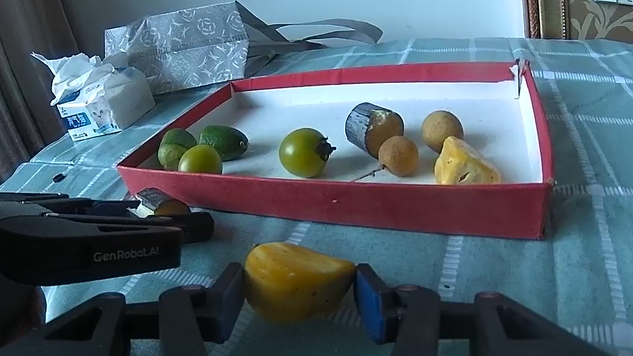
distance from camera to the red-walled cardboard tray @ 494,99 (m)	0.298
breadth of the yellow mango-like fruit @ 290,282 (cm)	3.7
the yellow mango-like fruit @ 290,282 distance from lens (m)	0.126
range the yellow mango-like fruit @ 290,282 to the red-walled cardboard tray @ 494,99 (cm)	27.1
